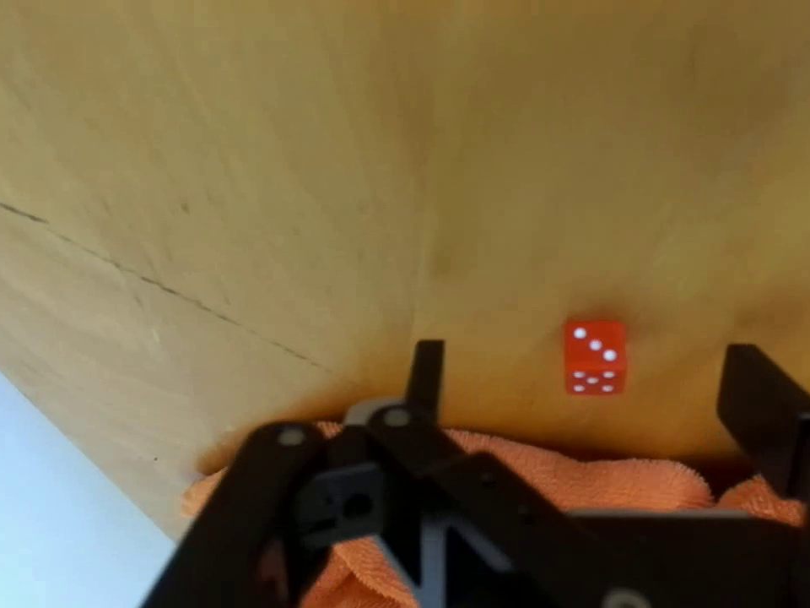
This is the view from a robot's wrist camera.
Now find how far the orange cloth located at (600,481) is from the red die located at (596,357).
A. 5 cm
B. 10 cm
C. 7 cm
C
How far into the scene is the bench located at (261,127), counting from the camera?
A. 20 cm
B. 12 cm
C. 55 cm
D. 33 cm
B
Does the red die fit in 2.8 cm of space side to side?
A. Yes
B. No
A
